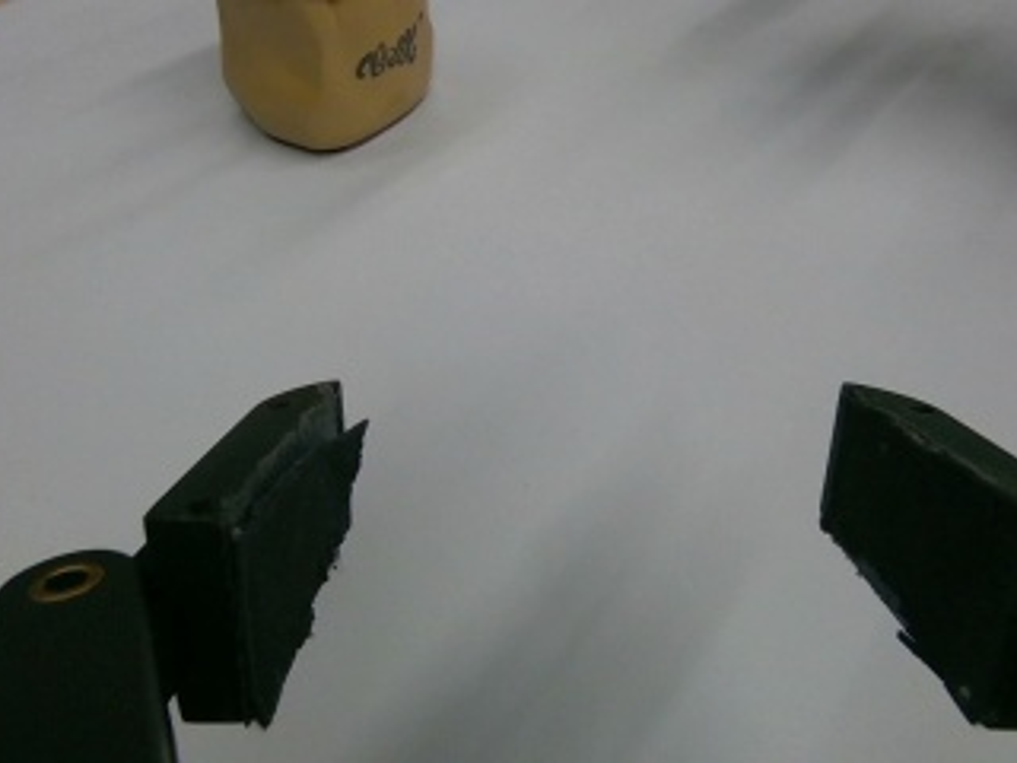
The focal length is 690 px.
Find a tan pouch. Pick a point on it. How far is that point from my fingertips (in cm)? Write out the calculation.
Where the fingertips would meet: at (586, 427), depth ≈ 11.4 cm
Tan pouch: at (328, 58), depth ≈ 24.3 cm
Forward = object depth - fingertip depth = 24.3 - 11.4 = 12.9 cm
Right of the fingertips ≈ -8.0 cm
Down from the fingertips ≈ -12.2 cm
Straight-line distance = √(forward² + right² + down²) = √(12.9² + (-8.0)² + (-12.2)²) = 19.5 cm
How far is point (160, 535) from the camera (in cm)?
6.6
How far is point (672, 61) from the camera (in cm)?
33.7
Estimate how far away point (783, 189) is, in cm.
28.7
